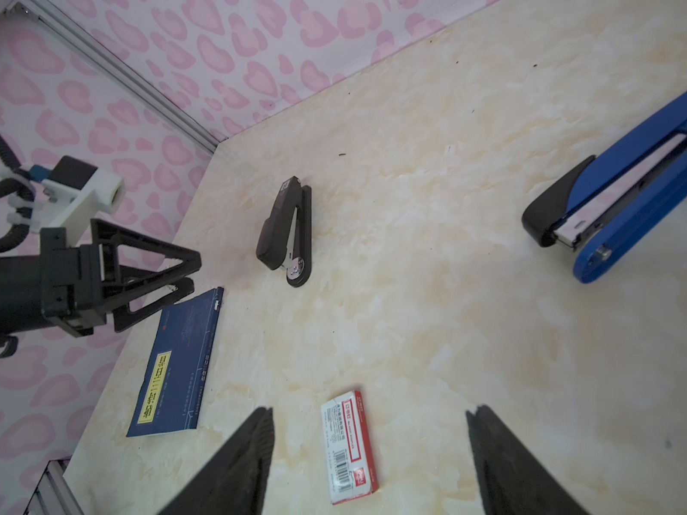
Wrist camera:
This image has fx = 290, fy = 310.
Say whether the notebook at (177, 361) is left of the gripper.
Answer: Yes
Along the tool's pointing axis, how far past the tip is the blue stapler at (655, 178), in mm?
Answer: 125mm
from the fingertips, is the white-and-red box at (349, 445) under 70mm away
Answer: No
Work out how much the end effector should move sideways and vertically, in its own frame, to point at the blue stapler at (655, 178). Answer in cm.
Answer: 18.8cm to the right and 4.7cm up
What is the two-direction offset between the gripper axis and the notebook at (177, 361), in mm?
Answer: 279mm to the left and 230mm down
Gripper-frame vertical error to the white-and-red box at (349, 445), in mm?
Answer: 146mm down
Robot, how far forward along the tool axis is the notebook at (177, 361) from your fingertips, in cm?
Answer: 25.7cm
